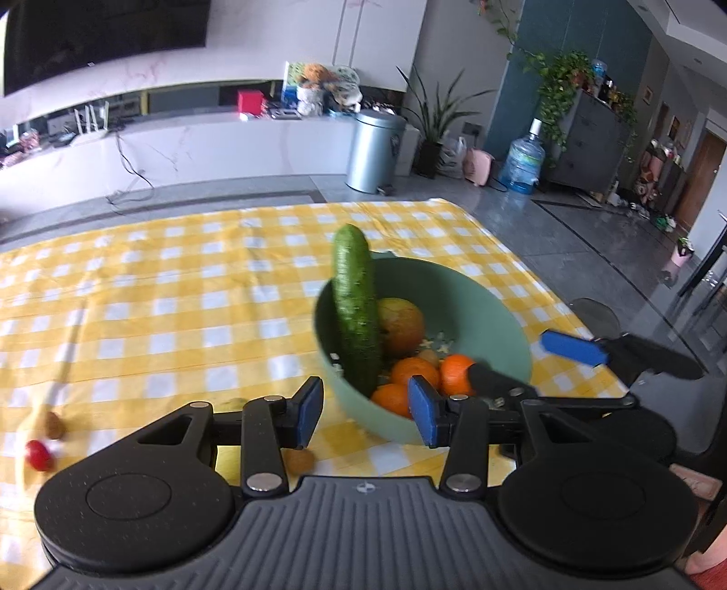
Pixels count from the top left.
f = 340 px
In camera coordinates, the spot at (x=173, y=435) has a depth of 3.1in.
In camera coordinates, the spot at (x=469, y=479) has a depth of 2.4in.
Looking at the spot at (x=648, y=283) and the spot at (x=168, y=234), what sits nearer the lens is the spot at (x=168, y=234).
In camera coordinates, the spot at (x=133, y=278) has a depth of 14.3in.
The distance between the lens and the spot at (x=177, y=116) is 52.9in.
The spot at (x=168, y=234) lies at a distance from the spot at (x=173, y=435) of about 18.1in.
